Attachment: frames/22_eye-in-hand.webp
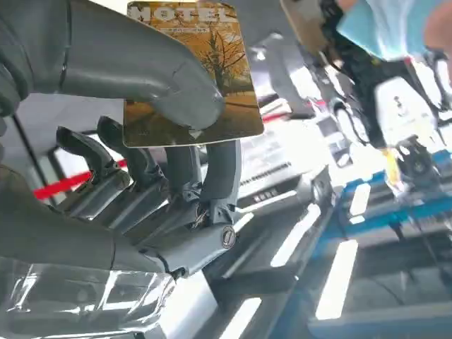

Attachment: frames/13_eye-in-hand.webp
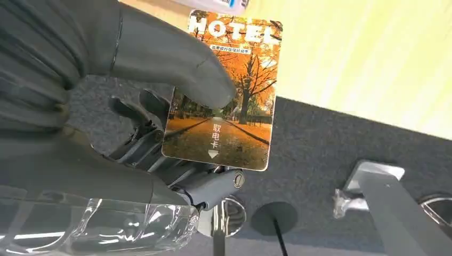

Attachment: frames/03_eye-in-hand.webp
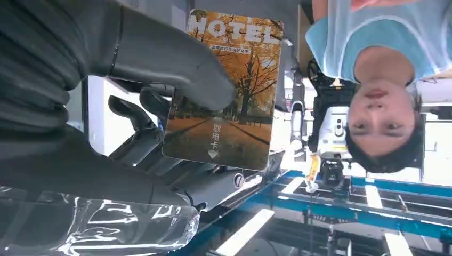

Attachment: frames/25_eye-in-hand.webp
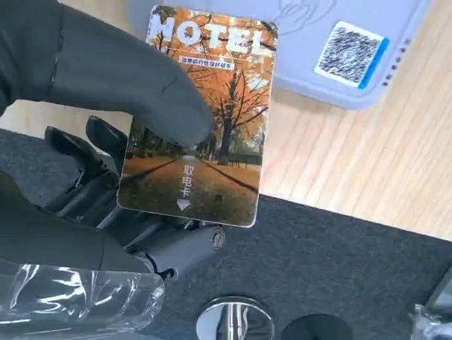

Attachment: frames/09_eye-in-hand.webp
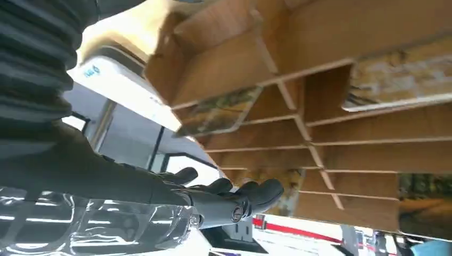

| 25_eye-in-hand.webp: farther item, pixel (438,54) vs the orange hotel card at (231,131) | pixel (438,54) |
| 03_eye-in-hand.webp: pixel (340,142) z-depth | 1.72 m |
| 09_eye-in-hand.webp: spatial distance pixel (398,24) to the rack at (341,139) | 0.06 m |
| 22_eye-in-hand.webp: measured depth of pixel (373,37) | 0.84 m |
